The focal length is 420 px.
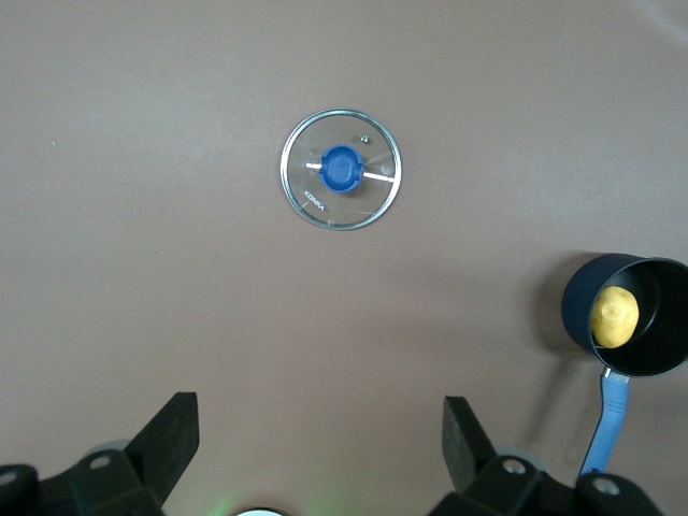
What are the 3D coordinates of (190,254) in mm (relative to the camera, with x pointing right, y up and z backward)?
(-231, 12, -614)

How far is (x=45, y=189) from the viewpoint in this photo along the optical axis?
59.3cm

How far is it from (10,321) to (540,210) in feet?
2.663

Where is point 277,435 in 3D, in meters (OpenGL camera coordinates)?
(-0.111, -0.277, -0.662)

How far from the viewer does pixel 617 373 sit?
573 millimetres

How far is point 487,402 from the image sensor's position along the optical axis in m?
0.664

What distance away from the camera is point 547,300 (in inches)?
25.23

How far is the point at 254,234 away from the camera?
0.612m

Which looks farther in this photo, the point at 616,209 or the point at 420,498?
the point at 420,498

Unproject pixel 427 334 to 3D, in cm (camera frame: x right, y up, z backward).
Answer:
(12.3, -11.2, -64.4)

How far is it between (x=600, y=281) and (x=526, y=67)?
0.317 metres

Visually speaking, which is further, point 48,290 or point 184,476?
point 184,476

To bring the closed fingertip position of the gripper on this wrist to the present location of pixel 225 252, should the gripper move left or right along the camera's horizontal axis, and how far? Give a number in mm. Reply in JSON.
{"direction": "left", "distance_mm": 170}

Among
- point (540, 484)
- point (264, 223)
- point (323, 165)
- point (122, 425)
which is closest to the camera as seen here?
point (540, 484)

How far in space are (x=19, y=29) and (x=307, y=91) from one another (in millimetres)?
394

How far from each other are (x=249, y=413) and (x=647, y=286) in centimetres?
64.5

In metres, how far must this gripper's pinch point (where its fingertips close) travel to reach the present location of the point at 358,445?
0.556

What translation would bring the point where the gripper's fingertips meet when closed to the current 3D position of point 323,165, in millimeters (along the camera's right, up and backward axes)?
(-22, 191, -388)

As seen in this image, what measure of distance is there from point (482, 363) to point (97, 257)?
606 mm

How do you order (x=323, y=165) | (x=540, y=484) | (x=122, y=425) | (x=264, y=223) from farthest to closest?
(x=122, y=425) → (x=264, y=223) → (x=323, y=165) → (x=540, y=484)

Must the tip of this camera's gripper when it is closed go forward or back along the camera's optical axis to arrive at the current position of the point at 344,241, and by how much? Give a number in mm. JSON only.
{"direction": "forward", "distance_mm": 454}

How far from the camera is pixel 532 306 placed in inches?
25.26

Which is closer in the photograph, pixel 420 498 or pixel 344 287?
pixel 344 287

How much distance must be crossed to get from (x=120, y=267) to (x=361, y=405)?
423 mm

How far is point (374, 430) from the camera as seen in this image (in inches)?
26.20

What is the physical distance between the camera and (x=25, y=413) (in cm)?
64.3

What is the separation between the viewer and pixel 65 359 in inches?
24.90
